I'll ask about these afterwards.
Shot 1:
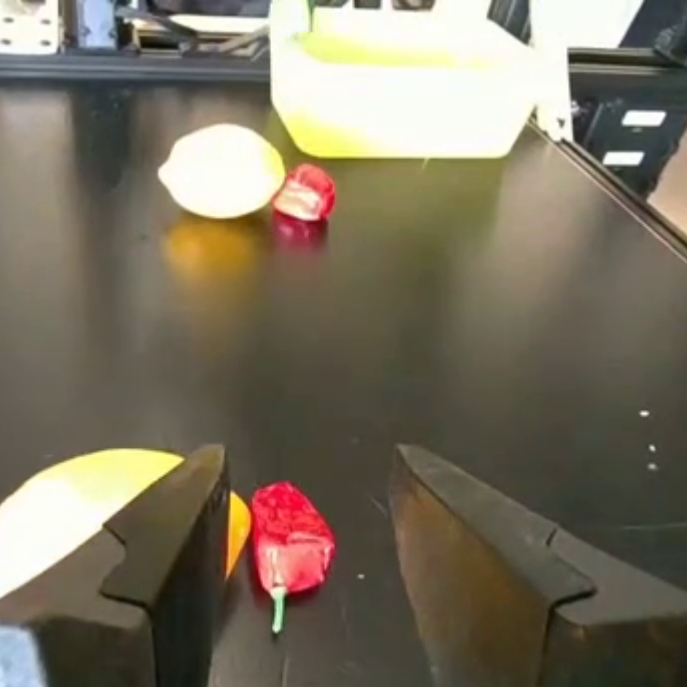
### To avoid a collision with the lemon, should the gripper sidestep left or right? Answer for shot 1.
Right

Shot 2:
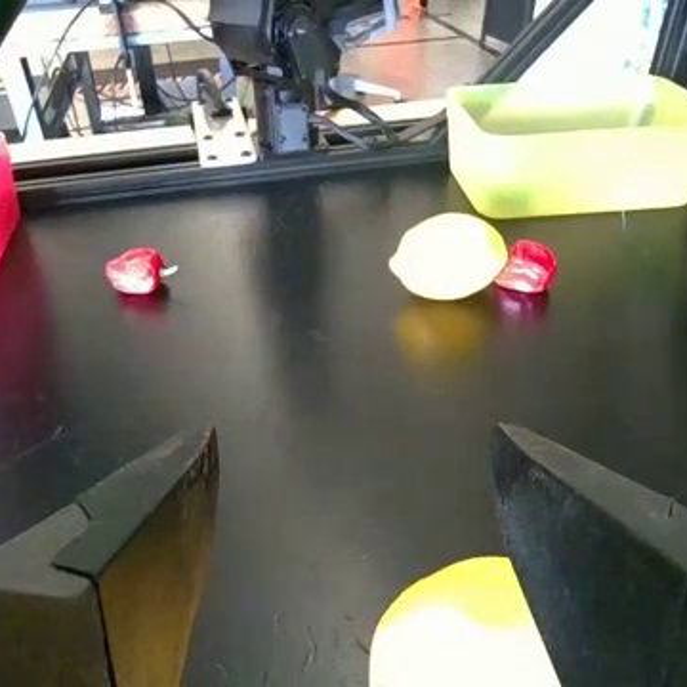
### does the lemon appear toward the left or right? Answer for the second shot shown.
Right

